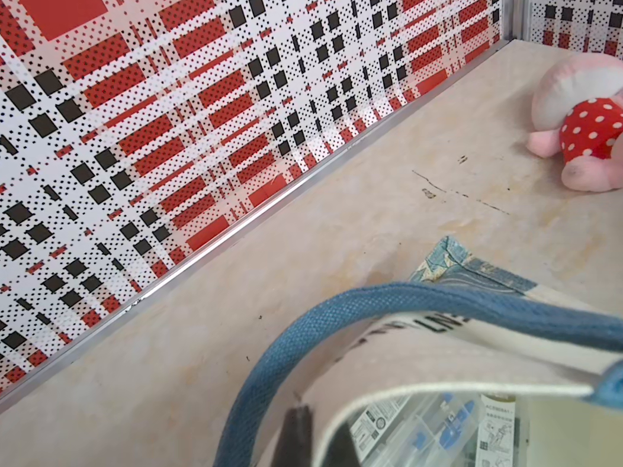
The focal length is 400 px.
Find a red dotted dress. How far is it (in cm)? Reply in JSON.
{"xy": [596, 122], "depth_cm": 44.5}
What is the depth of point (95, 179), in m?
0.504
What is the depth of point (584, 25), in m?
0.689
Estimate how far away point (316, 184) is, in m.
0.629
